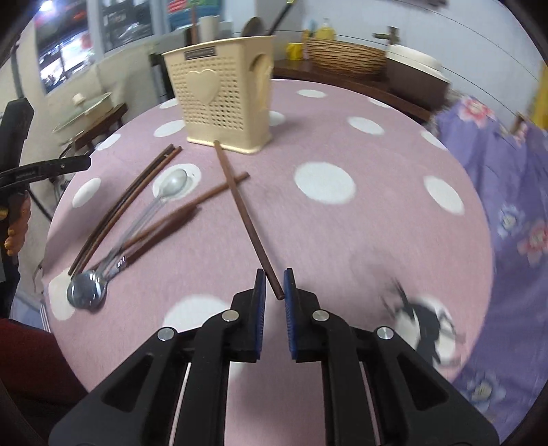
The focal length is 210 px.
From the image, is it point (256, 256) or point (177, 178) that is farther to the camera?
point (177, 178)

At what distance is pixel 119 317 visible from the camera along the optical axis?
0.446 feet

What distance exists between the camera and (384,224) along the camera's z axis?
195 mm

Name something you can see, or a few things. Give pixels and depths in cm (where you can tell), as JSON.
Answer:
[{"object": "purple flowered cloth", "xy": [507, 206]}, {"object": "cream perforated utensil holder", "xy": [223, 100], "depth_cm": 22.0}, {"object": "metal spoon", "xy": [86, 292]}, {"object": "grey spoon", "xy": [171, 182], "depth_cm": 22.7}]

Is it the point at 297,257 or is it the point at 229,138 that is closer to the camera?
the point at 297,257

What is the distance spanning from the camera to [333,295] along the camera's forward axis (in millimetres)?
153

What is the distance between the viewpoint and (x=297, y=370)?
118mm

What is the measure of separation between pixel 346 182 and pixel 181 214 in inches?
7.34

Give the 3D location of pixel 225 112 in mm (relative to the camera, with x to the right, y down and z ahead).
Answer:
(-60, -137, 234)

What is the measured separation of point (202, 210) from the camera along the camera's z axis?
0.212 meters

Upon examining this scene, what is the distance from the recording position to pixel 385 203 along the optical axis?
8.40 inches

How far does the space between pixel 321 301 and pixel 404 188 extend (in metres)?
0.184

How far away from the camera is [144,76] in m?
0.787

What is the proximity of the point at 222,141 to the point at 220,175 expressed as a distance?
0.216 ft

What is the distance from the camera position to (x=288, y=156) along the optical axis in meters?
0.268

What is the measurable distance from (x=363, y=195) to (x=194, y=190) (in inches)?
7.67

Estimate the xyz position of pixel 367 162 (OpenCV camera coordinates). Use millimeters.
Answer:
(128, -81, 261)

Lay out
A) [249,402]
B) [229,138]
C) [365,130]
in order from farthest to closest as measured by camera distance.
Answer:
[365,130]
[229,138]
[249,402]
